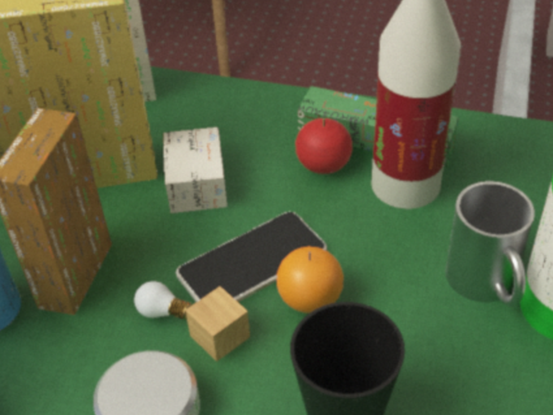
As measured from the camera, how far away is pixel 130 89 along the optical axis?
84.3 centimetres

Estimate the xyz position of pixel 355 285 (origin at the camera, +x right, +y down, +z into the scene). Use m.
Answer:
(0.078, 0.077, 0.817)

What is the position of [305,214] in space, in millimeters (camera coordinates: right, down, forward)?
(31, 7, 888)

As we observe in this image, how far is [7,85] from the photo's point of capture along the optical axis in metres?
0.814

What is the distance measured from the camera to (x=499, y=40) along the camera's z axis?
8.030 feet

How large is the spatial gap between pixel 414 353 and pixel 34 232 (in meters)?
0.352

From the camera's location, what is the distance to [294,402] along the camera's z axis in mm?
728

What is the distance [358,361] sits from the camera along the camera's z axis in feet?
2.330

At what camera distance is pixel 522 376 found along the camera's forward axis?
2.412ft

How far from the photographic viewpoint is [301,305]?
76.6 cm

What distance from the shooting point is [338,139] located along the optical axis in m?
0.893

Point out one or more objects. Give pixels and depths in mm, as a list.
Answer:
- cup (346, 364): 717 mm
